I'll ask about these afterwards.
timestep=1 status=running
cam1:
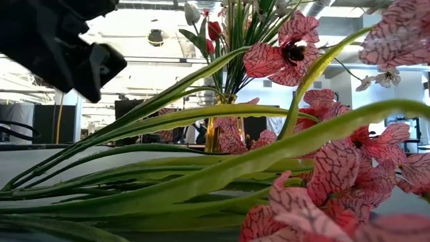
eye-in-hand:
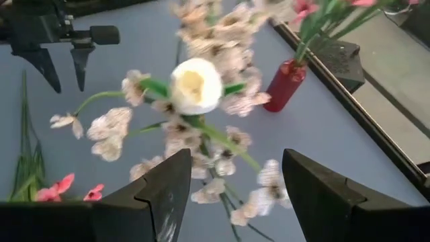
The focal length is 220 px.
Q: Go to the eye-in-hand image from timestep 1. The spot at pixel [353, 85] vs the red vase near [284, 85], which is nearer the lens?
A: I'd say the red vase near [284, 85].
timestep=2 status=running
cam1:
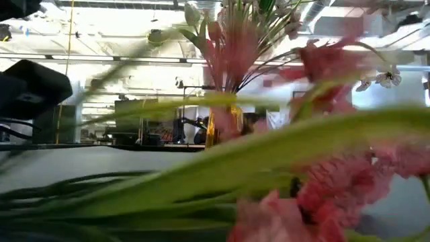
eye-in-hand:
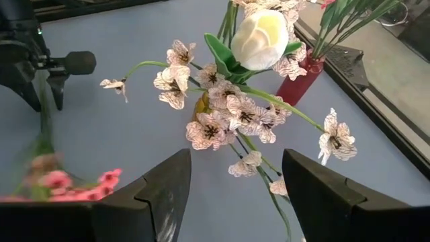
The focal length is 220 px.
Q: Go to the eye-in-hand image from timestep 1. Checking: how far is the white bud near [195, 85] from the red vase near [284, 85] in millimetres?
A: I get 323 millimetres.
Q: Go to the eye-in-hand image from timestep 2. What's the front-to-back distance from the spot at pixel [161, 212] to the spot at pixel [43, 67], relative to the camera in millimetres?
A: The spot at pixel [43, 67] sits 275 millimetres further back.
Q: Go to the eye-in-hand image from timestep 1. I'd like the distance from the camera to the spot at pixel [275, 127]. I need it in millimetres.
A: Roughly 477 millimetres.
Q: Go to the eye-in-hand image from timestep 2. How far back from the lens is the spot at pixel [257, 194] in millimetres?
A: 392 millimetres.
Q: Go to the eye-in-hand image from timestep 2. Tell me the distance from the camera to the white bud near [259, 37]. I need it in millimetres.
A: Approximately 125 millimetres.
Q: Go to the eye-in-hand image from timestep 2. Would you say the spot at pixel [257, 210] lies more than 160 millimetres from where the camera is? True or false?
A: True
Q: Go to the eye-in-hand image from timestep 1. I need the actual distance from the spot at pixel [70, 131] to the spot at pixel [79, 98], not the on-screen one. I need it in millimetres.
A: My estimate is 76 millimetres.
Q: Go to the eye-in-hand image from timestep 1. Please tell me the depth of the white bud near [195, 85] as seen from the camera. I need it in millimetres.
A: Close to 125 millimetres.
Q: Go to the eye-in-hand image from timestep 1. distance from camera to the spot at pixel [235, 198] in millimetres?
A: 399 millimetres, roughly.
